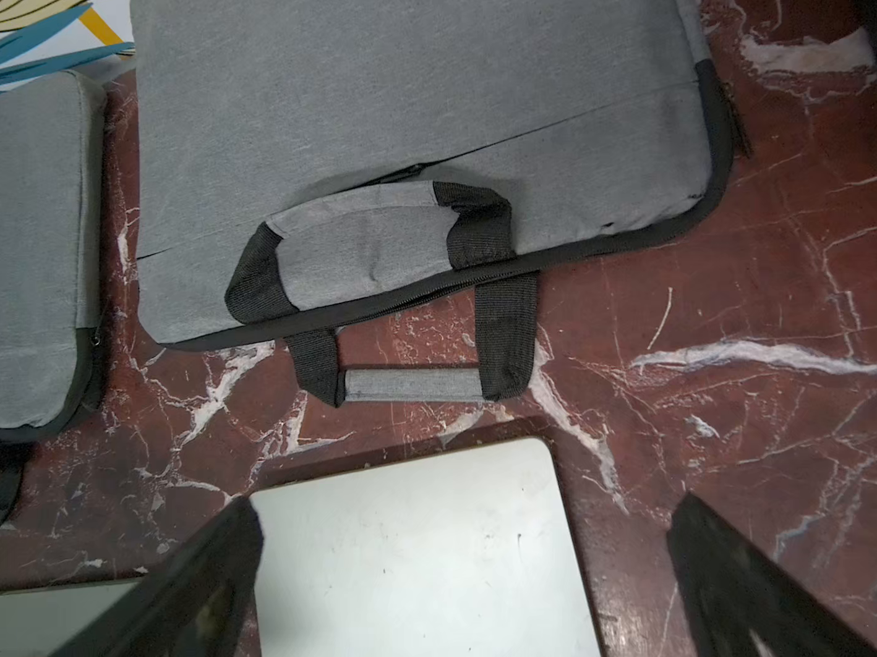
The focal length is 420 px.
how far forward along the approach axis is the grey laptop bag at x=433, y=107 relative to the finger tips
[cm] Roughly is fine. 21
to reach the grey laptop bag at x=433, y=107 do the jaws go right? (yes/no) no
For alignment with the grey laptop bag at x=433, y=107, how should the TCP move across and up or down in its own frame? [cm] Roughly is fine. left: 2 / up: 6
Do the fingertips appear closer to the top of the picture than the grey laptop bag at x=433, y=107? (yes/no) no
